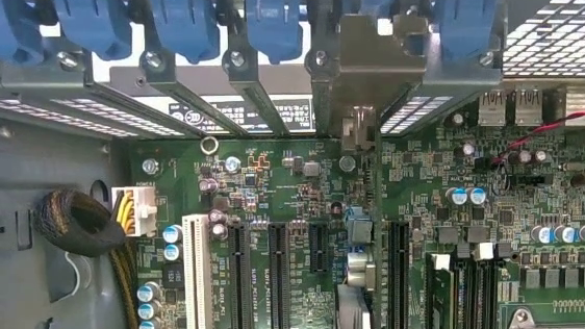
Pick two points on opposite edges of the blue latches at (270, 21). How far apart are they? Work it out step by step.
Physical size ≈ 1.1 cm
Opposite edges: (246, 23), (298, 20)
Size in the image = √((298 - 246)² + (23 - 20)²) = 52 px
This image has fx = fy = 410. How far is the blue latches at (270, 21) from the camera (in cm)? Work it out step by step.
Depth = focal length × physical size / size in the image = 410 × 1.1 / 52 = 8.7 cm
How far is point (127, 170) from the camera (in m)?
0.207
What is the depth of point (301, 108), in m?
0.209
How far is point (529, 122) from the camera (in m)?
0.195
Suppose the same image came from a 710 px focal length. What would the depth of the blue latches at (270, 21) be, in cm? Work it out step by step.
Depth = focal length × physical size / size in the image = 710 × 1.1 / 52 = 15.0 cm
